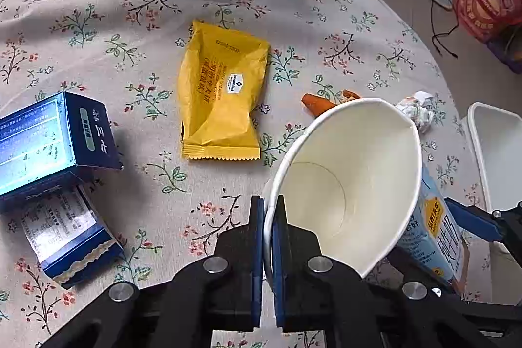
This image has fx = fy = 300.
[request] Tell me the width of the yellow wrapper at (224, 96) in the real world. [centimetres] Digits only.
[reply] 6.6
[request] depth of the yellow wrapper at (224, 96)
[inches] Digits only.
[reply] 9.4
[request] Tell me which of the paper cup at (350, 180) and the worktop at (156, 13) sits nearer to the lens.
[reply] paper cup
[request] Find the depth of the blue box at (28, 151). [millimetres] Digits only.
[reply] 137
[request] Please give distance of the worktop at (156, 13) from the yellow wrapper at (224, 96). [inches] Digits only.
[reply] 4.1
